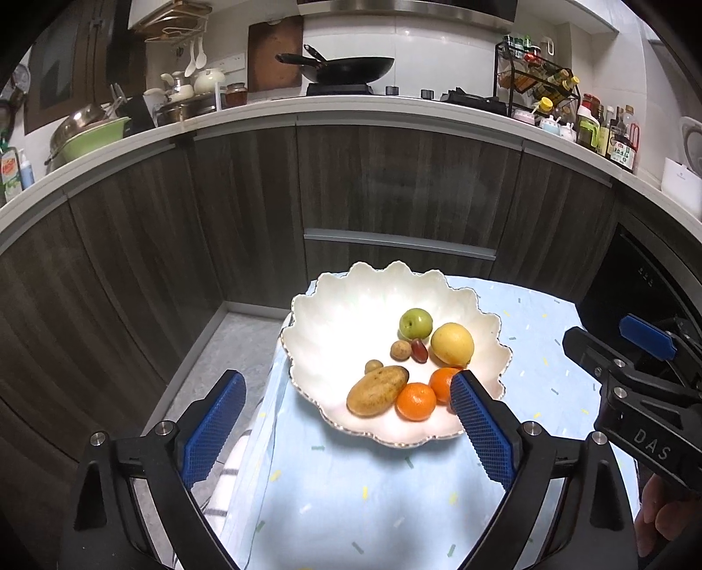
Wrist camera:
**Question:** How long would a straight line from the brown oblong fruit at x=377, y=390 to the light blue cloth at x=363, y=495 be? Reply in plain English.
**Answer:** Straight-line distance, the brown oblong fruit at x=377, y=390 to the light blue cloth at x=363, y=495: 0.118m.

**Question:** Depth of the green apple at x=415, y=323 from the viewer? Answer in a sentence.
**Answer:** Judging by eye, the green apple at x=415, y=323 is 0.354m from the camera.

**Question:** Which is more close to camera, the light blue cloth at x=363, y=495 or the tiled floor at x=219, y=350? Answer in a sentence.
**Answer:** In the comparison between the light blue cloth at x=363, y=495 and the tiled floor at x=219, y=350, the closer to the camera is the light blue cloth.

